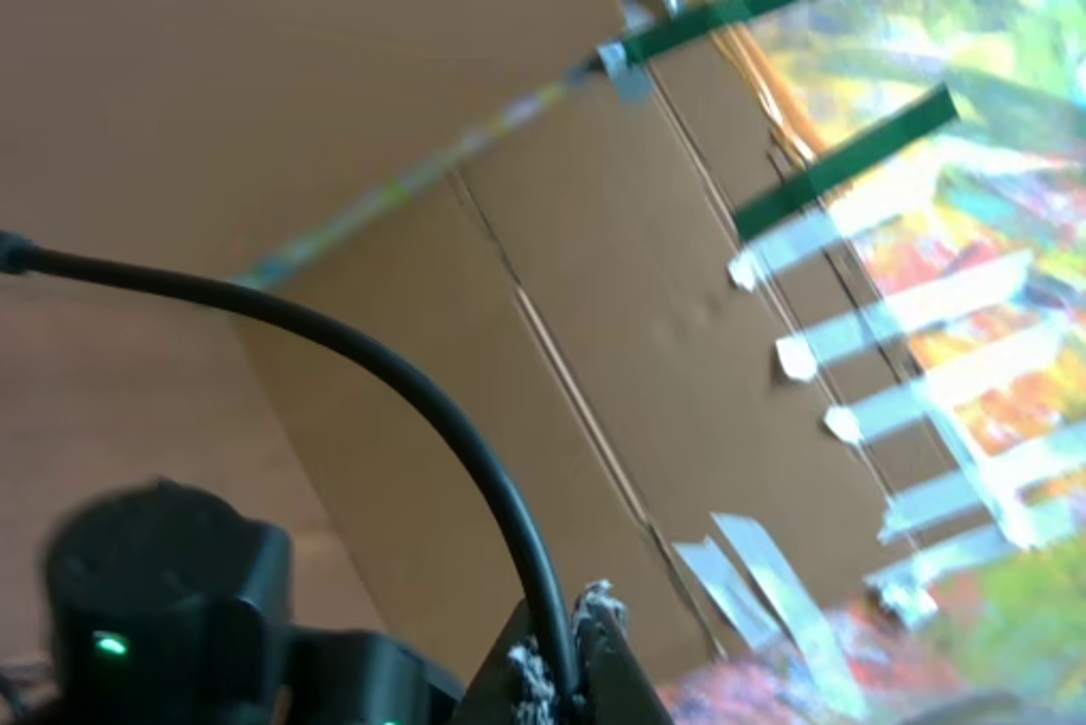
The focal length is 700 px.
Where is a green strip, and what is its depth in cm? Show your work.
Position in the image: (883, 140)
Endpoints: (736, 226), (950, 100)
Size in pixels = sqrt((950 - 736)^2 + (226 - 100)^2) = 248 px
Real size: about 30.9 cm
Depth = focal length * real size / size in pixels = 700 * 30.9 / 248 = 87.2 cm
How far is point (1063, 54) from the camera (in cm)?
85.7
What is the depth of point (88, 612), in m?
0.20
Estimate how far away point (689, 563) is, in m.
0.97
